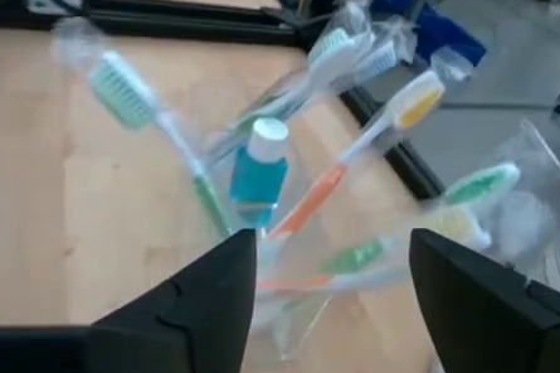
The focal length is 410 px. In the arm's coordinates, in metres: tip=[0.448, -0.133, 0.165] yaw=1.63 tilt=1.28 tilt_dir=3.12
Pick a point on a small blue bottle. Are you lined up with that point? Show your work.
Small blue bottle: pixel (258, 179)
Going straight down, the gripper lands: below the picture
Offset right in the picture: about -0.011 m
Offset up in the picture: about 0.130 m
Picture right, in the arm's axes = (cos(yaw), sin(yaw)) = (cos(1.63), sin(1.63)) = (-0.059, 0.998)
Picture up, in the arm's axes = (-sin(yaw), cos(yaw)) = (-0.998, -0.059)
Move = offset right * picture right + offset up * picture up = -0.011 * (-0.059, 0.998) + 0.130 * (-0.998, -0.059) = (-0.129, -0.019) m
New position = tip + move = (0.448, -0.133) + (-0.129, -0.019) = (0.319, -0.152) m
Length of the move = sqrt((-0.129)^2 + (-0.019)^2) = 0.130 m
Lined up (within 0.02 m)? 0.130 >= 0.02, so no
